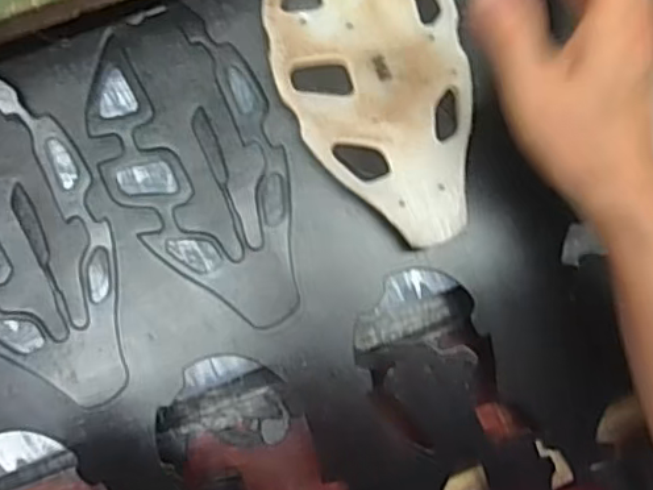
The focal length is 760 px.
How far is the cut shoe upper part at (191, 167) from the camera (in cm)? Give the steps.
Endpoints: (148, 12), (257, 328)
Real size ≈ 18.0 cm
Apparent size = √((257 − 148)² + (328 − 12)²) = 334 px
Depth = focal length × real size / apparent size = 760 × 18.0 / 334 = 41.0 cm
